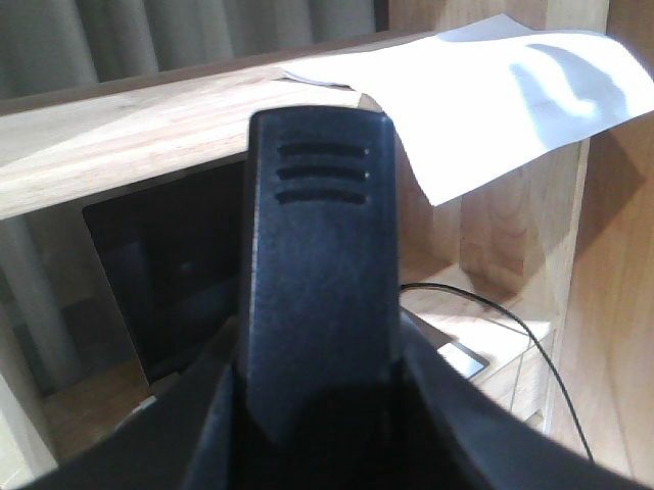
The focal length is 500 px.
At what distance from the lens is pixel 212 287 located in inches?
23.28

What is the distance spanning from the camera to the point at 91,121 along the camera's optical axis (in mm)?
339

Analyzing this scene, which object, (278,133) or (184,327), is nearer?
(278,133)

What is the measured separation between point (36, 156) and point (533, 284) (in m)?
0.571

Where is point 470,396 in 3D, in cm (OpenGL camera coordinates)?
(2.6, -2.9, -8.4)

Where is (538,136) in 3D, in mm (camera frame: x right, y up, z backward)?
(161, 63, -365)

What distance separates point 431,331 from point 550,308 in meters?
0.155

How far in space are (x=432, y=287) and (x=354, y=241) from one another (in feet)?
2.049

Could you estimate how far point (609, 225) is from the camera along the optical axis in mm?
552

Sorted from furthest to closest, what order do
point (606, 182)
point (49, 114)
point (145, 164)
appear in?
point (606, 182) → point (49, 114) → point (145, 164)

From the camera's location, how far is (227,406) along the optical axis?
92mm

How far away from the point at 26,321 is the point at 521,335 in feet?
1.942

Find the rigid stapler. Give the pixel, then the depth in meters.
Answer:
(322, 265), 0.097 meters

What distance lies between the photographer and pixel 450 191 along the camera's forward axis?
324mm

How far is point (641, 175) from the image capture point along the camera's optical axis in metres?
0.512

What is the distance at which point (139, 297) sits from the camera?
21.83 inches

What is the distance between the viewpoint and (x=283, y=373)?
0.305 feet

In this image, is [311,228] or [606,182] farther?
[606,182]
